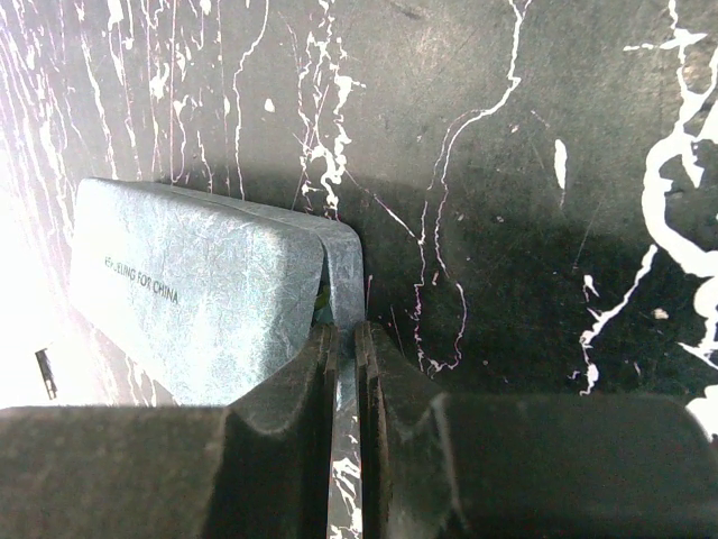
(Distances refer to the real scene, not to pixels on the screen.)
### How far is the spot at pixel (x=95, y=83) from the spot at pixel (x=412, y=182)?
8.8 inches

### How far is the spot at pixel (x=476, y=26) from the spot at pixel (x=191, y=121)?
5.4 inches

### How far is the spot at pixel (x=614, y=197) from the spot at pixel (x=644, y=365)?
1.5 inches

### Which is the far one, the spot at pixel (x=614, y=197) or the spot at pixel (x=191, y=121)?
the spot at pixel (x=191, y=121)

### how far away is the spot at pixel (x=412, y=182) from the camera in this shot
4.9 inches

### The spot at pixel (x=644, y=365) and the spot at pixel (x=343, y=432): which is further from the camera?
the spot at pixel (x=343, y=432)

